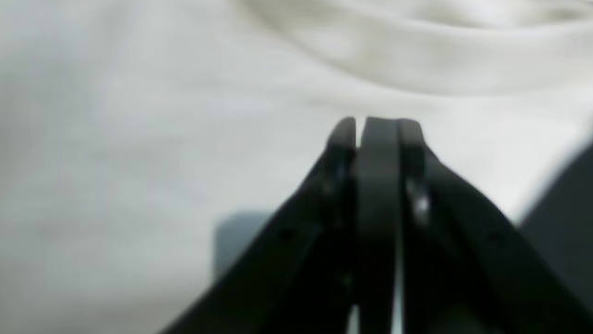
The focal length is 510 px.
- Distance, the surface at (x=446, y=8) to the surface at (x=453, y=216), in mm? Answer in JSON.
- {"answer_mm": 108}
- Distance, the surface at (x=2, y=308) to the surface at (x=347, y=161), in mm? Answer in JSON.
- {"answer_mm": 159}
- Distance, the surface at (x=155, y=103) to the surface at (x=562, y=260), in mm? Answer in JSON.
- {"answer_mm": 151}
- Please report the distance between the lens and the surface at (x=2, y=308). Answer in mm. Answer in JSON.
- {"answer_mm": 200}
- In this picture, how far from the camera is the surface at (x=155, y=103), in mm? Answer in JSON.
- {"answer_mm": 190}
- Find out if the surface at (x=153, y=125) is farther than 390 mm from the camera
Answer in JSON.
- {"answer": false}
- Check whether the distance from the camera to the surface at (x=446, y=8) exceeds 300 mm. Answer in JSON.
- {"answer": false}
- Is it the surface at (x=347, y=161) or the surface at (x=562, y=260) that's closer to the camera? Answer in JSON.
- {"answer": "surface at (x=347, y=161)"}
